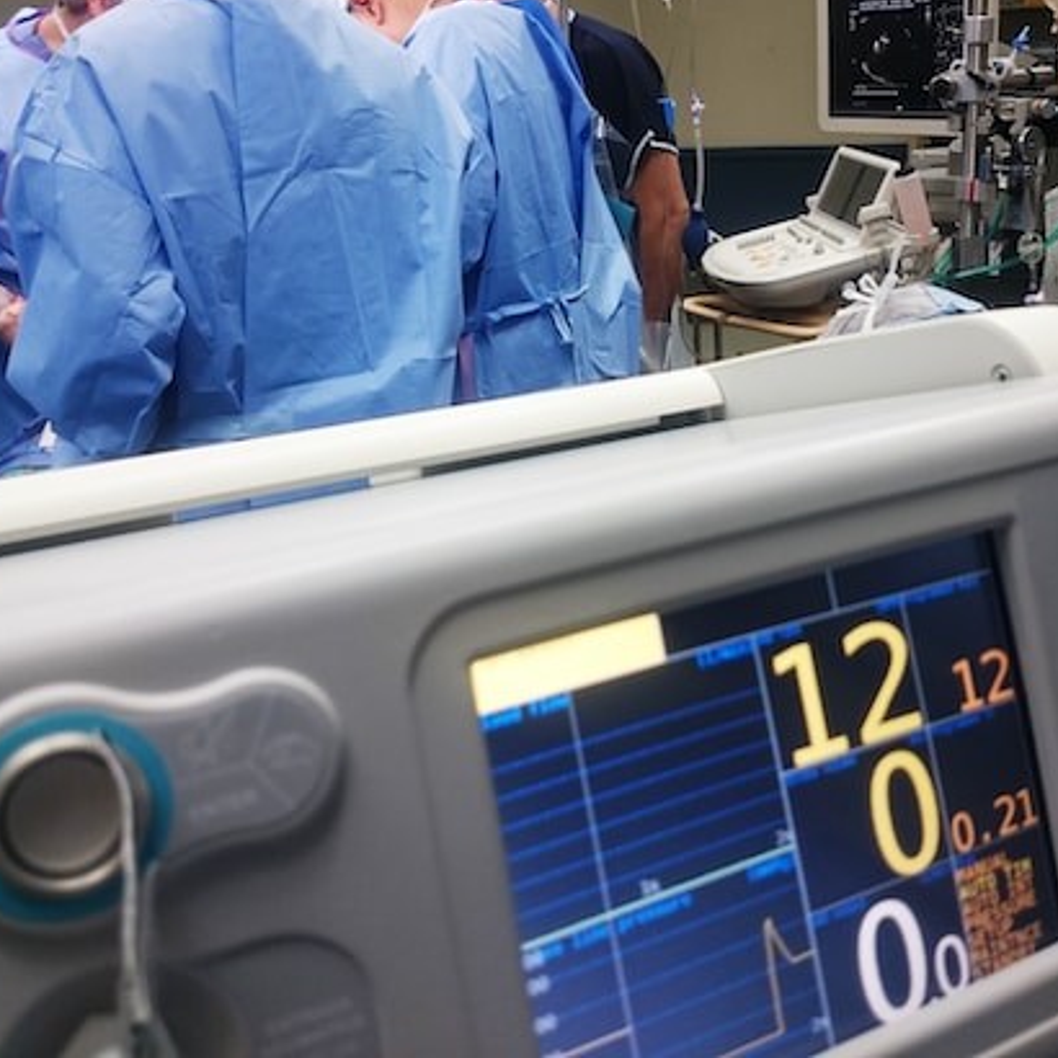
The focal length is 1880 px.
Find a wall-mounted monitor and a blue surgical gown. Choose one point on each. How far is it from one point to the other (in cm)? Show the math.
Wall-mounted monitor: pixel (891, 45), depth ≈ 442.5 cm
Blue surgical gown: pixel (236, 220), depth ≈ 276.6 cm
Difference across the image ≈ 137.7 cm
Depth difference = 442.5 - 276.6 = 165.9 cm
Straight-line distance = √(difference across the image² + depth difference²) = √(137.7² + 165.9²) = 215.6 cm
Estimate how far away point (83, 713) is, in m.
1.687
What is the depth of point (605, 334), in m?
3.575
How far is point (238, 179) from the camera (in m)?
2.773
